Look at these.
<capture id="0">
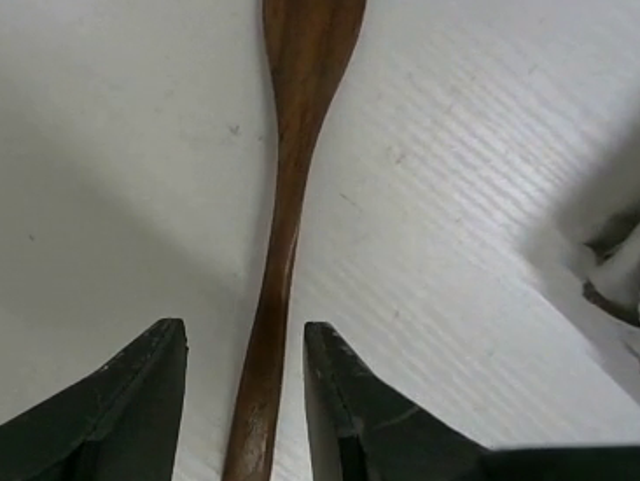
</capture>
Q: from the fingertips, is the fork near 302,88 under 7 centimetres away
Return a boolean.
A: True
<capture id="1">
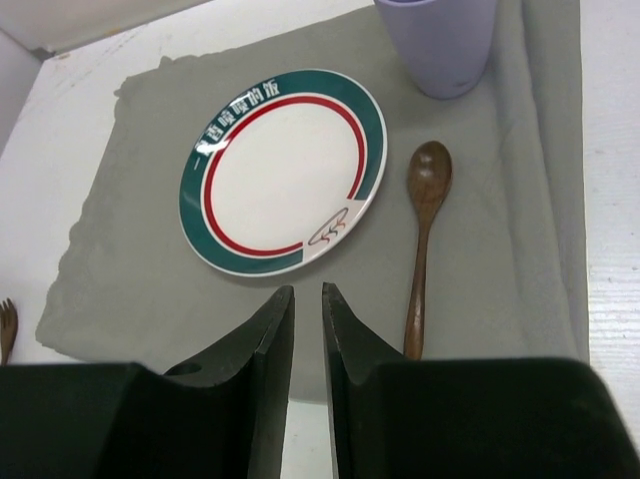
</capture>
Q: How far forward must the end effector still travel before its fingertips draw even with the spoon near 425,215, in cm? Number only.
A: 11
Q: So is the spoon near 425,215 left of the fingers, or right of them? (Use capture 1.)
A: right
